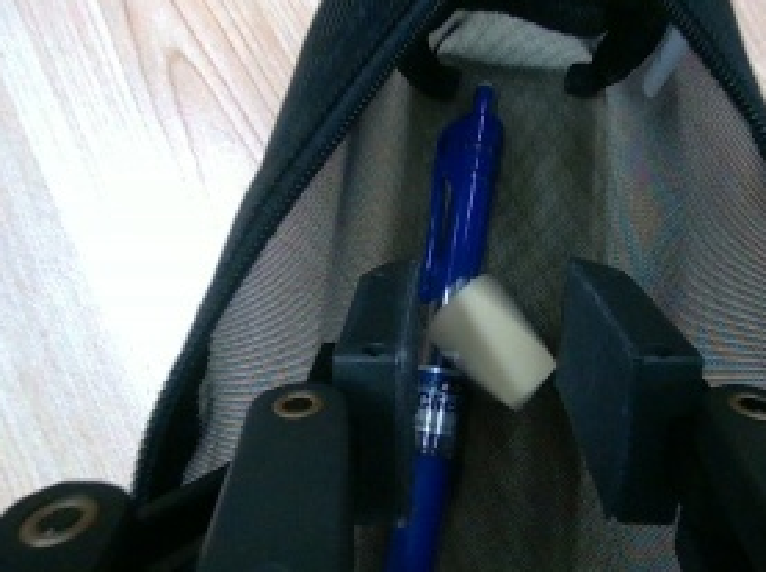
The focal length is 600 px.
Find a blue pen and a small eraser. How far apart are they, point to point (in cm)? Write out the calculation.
Blue pen: at (468, 139), depth: about 15.4 cm
Small eraser: at (482, 332), depth: about 13.0 cm
Gap across the image: about 4.8 cm
Depth gap = 15.4 - 13.0 = 2.4 cm
Total distance = sqrt(gap across the image^2 + depth gap^2) = sqrt(4.8^2 + 2.4^2) = 5.4 cm
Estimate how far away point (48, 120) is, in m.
0.168
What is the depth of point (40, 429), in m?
0.153
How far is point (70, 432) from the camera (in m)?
0.153
